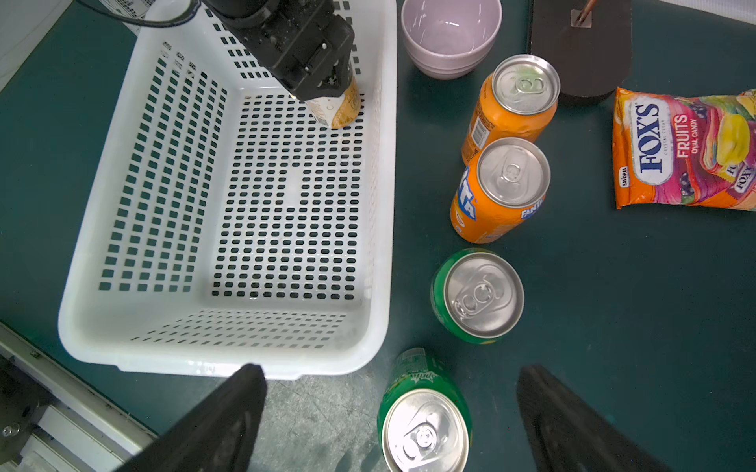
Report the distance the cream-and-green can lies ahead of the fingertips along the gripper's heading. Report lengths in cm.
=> 28.7 cm
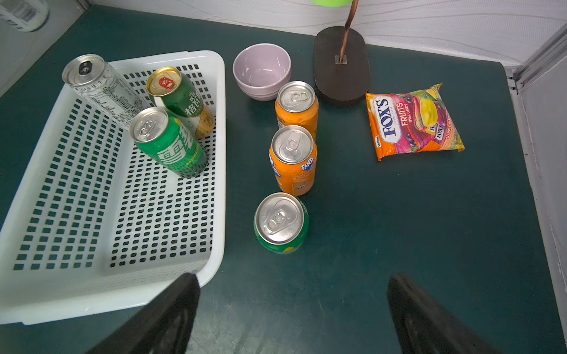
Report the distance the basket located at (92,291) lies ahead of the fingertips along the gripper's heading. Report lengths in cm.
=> 8.5 cm
